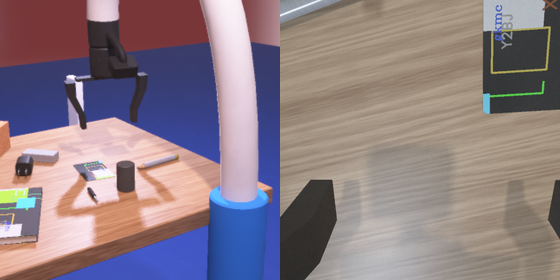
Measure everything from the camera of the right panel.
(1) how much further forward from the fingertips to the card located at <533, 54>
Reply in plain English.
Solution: The remaining forward travel before the fingers are even with the card located at <533, 54> is 2.5 in.
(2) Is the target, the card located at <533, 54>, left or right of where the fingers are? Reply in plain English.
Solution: To grasp the card located at <533, 54>, the jaws have to slide right.
